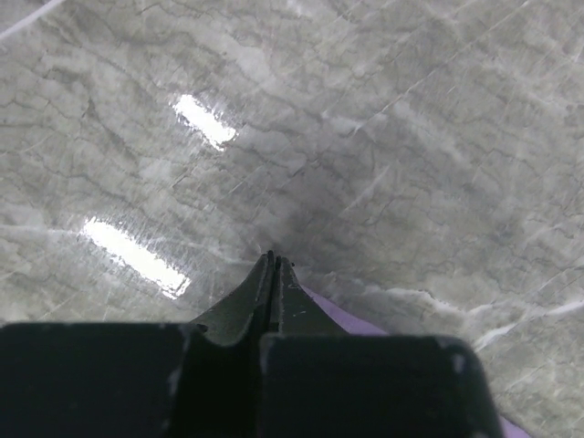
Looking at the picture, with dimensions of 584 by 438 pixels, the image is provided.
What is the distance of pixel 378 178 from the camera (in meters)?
0.151

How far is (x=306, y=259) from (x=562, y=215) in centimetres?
11.9

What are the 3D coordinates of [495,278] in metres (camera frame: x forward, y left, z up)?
(0.164, -0.094, -0.027)

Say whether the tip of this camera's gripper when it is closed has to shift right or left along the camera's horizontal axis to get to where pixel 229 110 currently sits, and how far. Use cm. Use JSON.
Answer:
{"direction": "left", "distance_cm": 1.8}

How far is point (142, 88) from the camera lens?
13.7 cm

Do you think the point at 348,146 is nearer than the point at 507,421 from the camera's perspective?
Yes

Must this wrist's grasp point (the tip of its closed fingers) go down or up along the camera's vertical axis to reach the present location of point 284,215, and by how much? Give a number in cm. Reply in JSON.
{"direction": "up", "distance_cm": 2.0}

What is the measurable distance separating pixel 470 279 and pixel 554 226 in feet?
0.149

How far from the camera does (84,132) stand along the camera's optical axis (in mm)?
138

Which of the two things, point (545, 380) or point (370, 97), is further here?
point (545, 380)

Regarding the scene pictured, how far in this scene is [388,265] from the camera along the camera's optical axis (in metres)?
0.158

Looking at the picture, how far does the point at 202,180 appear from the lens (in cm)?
14.5

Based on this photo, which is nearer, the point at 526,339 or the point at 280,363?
the point at 280,363

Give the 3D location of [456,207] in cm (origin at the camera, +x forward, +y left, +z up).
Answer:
(15.6, -7.3, 0.6)

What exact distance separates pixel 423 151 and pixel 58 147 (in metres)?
0.147

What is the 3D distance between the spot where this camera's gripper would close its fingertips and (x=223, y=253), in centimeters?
2.3

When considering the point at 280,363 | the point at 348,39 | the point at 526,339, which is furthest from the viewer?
the point at 526,339

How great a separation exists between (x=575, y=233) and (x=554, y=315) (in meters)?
0.041

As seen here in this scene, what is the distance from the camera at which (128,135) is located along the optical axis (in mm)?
139

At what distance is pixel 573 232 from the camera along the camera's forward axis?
6.41 inches

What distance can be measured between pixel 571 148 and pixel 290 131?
4.90 inches

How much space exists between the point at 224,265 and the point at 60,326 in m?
0.118

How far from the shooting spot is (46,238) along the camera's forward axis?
0.143 meters

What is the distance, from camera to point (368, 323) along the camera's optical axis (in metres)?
0.162

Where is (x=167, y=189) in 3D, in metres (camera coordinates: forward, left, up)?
(0.144, 0.050, 0.013)

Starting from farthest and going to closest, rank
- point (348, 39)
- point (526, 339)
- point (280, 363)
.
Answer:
point (526, 339), point (348, 39), point (280, 363)

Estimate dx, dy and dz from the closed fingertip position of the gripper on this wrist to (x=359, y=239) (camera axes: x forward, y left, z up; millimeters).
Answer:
(5, -36, 10)
